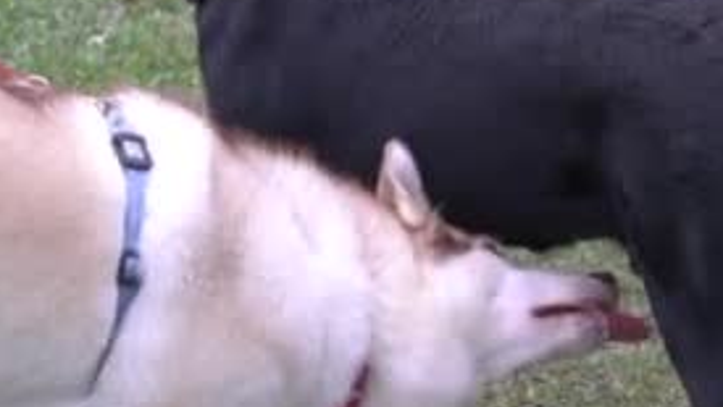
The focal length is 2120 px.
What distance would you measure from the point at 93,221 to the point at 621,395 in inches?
73.8

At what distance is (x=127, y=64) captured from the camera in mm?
6773

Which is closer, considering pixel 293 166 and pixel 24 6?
pixel 293 166

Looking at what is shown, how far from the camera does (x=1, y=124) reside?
3.16 metres

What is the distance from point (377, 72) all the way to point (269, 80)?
0.25 m

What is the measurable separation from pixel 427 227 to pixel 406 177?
0.09 metres

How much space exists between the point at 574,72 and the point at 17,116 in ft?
2.91

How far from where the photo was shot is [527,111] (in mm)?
3487

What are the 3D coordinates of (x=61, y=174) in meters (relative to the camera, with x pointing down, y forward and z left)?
(-0.04, 3.14, 0.44)

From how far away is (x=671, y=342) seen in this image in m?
3.35

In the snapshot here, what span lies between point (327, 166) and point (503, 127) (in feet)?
1.39

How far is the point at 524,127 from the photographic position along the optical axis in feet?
11.5

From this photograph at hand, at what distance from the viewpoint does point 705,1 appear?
3410 mm

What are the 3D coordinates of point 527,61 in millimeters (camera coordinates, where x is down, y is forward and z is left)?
(-235, 3500, -274)

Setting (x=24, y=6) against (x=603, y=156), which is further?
(x=24, y=6)

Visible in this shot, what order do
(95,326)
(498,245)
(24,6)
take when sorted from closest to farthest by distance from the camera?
(95,326) → (498,245) → (24,6)

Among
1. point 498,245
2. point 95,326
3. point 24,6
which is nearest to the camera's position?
point 95,326

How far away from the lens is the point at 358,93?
375 cm

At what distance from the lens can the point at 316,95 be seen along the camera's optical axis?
12.5 feet

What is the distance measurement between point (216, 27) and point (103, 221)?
3.25ft

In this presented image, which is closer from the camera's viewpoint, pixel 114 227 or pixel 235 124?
pixel 114 227

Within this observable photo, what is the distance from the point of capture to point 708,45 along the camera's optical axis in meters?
3.32

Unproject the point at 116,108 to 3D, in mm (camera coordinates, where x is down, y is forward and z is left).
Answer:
(-149, 3377, 383)
